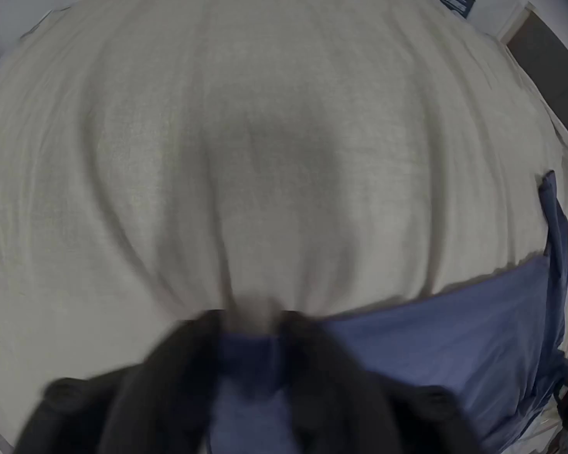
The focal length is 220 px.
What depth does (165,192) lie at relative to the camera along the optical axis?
4.34 inches

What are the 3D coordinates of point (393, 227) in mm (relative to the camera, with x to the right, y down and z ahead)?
(67, 0, 124)

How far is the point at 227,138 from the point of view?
0.396 ft

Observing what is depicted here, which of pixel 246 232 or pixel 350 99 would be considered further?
pixel 350 99

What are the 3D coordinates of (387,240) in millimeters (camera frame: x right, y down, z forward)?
(62, 8, 122)

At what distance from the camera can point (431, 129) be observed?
0.144m

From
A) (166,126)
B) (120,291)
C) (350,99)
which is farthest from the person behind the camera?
(350,99)

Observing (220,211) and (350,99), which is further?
(350,99)

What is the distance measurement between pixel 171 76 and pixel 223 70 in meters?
0.042

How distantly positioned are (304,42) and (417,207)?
163mm

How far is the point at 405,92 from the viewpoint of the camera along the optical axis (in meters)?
0.149

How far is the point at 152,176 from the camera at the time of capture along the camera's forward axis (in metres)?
0.111

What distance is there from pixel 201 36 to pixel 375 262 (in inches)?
9.10

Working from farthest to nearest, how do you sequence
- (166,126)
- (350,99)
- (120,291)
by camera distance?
(350,99) > (166,126) > (120,291)

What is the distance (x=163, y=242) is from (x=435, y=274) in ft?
0.557

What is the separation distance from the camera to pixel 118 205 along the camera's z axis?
0.105 m

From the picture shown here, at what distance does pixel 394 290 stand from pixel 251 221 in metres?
0.094

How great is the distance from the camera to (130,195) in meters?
0.107

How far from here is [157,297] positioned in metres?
0.100

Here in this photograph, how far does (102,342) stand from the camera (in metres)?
0.089

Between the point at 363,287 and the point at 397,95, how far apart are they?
15.2cm

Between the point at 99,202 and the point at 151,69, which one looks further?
the point at 151,69

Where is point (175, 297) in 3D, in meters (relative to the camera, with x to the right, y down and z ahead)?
(-0.056, 0.038, 0.102)
